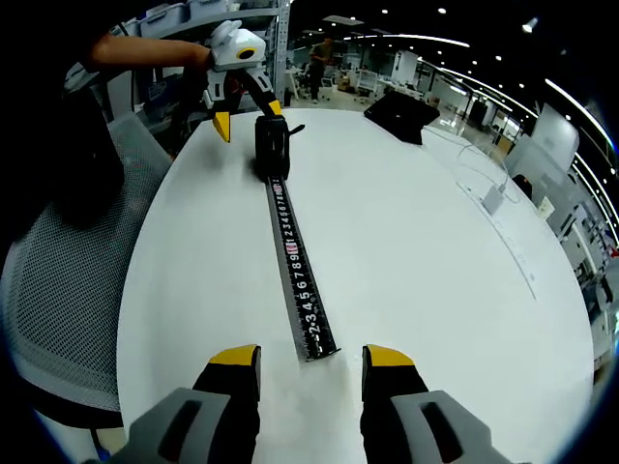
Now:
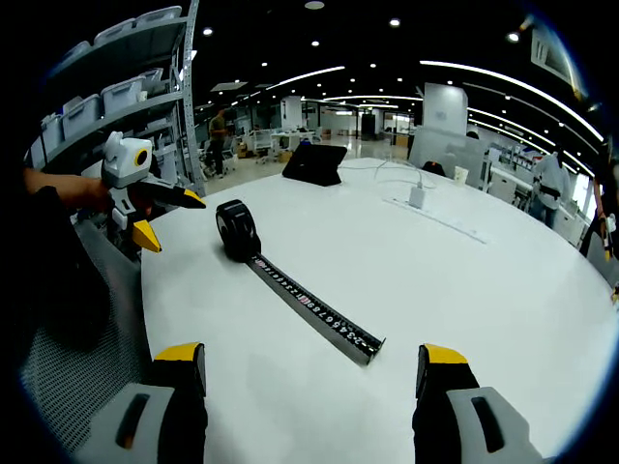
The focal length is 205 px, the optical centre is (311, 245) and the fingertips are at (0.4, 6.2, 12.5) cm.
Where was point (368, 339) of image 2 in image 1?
[325, 335]
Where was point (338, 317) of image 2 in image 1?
[312, 287]
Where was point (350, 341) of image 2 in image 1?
[303, 326]
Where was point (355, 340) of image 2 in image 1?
[310, 327]
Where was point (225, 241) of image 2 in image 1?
[257, 153]
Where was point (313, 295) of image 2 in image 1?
[304, 247]
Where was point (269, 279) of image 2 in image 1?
[273, 209]
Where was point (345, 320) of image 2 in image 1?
[317, 296]
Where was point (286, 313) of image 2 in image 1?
[267, 254]
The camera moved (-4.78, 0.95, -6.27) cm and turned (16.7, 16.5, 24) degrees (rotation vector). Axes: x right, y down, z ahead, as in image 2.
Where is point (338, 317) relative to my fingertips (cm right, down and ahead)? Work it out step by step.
Match in image 1: (312, 287)
Lens distortion: small
Without the rotation = (312, 287) rotated by (-16.7, -16.5, -24) degrees = (283, 365)
Shift in x = 283 - 338 = -55 px
Pixels from centre = 283 - 311 = -28 px
Depth = (focal length * move right - pixels from centre * move ahead) / shift = (205 * (-4.78) - (-28) * (-6.27)) / (-55) = (-979.9 - 175.56) / (-55) = -1155.46 / (-55) = 21.0 cm
Right of the camera ≈ 2.8 cm
Down from the camera ≈ 7.8 cm
From the fingertips = (right, down, depth) - fingertips = (2.8, 7.8, 21.0) - (0.4, 6.2, 12.5) = (2.4, 1.6, 8.5) cm
Between the fingers? no
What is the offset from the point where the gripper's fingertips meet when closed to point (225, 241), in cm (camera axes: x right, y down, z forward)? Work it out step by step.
Match in image 1: (257, 153)
Lens distortion: small
Without the rotation = (257, 153) rotated by (-16.7, -16.5, -24) degrees = (170, 253)
Shift in x = 170 - 225 = -55 px
Pixels from centre = 170 - 311 = -141 px
Depth = (focal length * move right - pixels from centre * move ahead) / shift = (205 * (-4.78) - (-141) * (-6.27)) / (-55) = (-979.9 - 884.07) / (-55) = -1863.97 / (-55) = 33.9 cm
Right of the camera ≈ -15.1 cm
Down from the camera ≈ -0.8 cm
From the fingertips = (right, down, depth) - fingertips = (-15.1, -0.8, 33.9) - (0.4, 6.2, 12.5) = (-15.5, -7.0, 21.4) cm
Between the fingers? no
